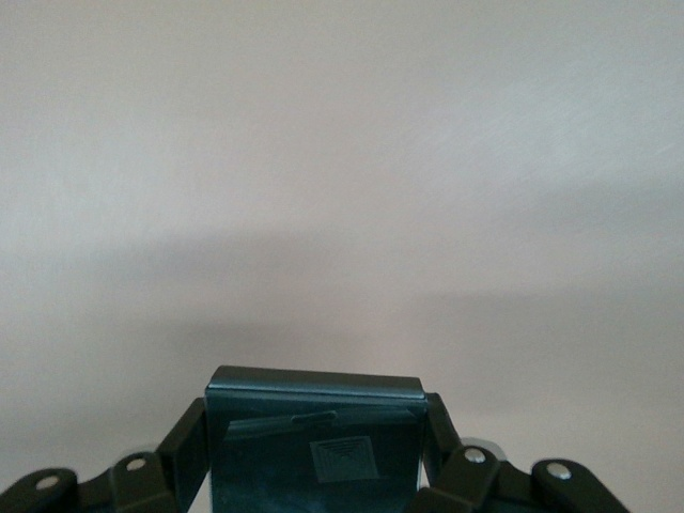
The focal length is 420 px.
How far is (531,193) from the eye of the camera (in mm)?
275

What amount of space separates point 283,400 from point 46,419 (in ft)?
0.947

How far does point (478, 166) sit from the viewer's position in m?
0.274

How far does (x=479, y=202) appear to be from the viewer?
27.8 cm

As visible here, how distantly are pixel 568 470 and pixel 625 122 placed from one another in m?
0.253

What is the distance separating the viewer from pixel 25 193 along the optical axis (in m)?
0.292

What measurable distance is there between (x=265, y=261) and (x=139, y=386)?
0.138m

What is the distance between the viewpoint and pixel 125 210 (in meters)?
0.290

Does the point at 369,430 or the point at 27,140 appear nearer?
the point at 369,430

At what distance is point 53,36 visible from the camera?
0.275 meters

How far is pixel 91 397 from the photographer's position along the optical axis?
0.312 metres

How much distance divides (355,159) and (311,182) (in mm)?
33

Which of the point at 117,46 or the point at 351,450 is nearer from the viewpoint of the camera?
the point at 351,450

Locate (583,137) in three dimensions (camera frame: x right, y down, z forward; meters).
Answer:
(0.156, -0.079, 0.268)

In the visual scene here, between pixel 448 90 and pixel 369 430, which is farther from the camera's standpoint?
pixel 448 90

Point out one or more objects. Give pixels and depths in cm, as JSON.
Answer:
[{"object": "glossy black phone", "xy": [316, 448], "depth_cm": 13.9}]

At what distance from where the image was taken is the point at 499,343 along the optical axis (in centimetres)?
29.1

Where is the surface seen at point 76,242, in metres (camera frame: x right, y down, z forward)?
(-0.193, -0.012, 0.295)
